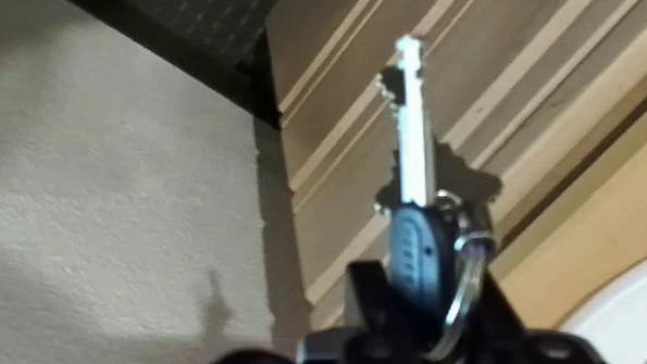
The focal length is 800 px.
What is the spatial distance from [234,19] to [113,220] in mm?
512

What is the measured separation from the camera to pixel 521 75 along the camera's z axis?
0.47 m

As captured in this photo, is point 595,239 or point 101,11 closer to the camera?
point 595,239

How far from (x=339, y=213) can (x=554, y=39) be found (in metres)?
0.21

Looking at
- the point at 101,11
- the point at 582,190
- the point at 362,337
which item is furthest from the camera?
the point at 101,11

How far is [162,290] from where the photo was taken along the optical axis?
0.65 metres

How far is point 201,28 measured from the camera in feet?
3.69

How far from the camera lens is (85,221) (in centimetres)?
65.3

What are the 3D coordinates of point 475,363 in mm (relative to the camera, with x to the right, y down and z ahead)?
(27, 33, 145)

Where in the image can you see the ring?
(470, 283)

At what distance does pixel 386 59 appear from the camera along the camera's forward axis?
0.67m

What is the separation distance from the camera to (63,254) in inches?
23.71

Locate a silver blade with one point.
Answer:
(413, 117)

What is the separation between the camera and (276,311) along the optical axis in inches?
29.03

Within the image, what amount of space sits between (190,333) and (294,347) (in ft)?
0.38

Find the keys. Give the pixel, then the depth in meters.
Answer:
(419, 184), 0.149 meters

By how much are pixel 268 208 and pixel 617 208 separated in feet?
1.83

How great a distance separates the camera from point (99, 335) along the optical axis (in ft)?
1.82

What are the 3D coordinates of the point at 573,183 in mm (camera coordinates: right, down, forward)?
(122, 1, 398)

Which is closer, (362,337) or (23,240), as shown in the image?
(362,337)
